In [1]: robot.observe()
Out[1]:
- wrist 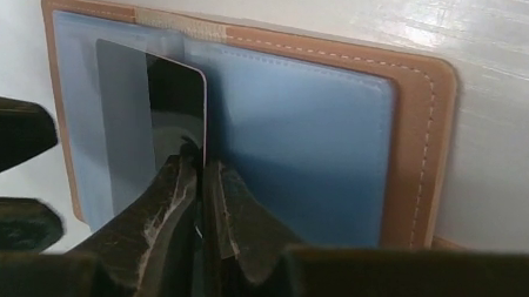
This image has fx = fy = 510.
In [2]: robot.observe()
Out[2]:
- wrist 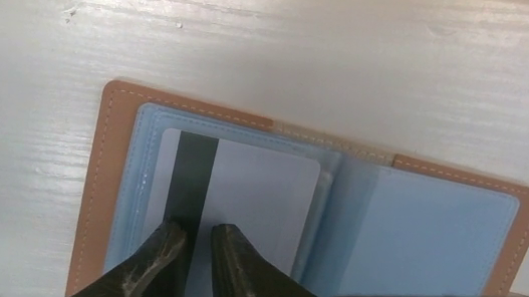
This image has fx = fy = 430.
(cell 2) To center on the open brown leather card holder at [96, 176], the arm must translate left.
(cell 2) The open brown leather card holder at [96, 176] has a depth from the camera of 16 centimetres.
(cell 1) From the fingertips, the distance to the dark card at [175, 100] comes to 2 centimetres.
